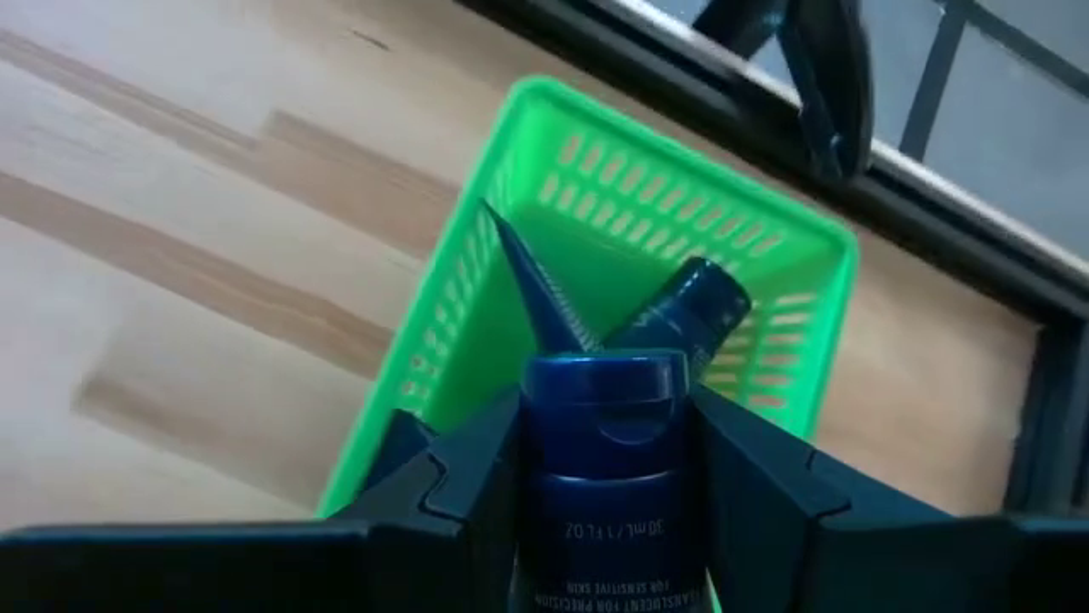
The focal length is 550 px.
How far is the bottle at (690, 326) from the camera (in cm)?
17.7
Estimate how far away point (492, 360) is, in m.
0.189
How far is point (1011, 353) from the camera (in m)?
0.239
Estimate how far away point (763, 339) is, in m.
0.181
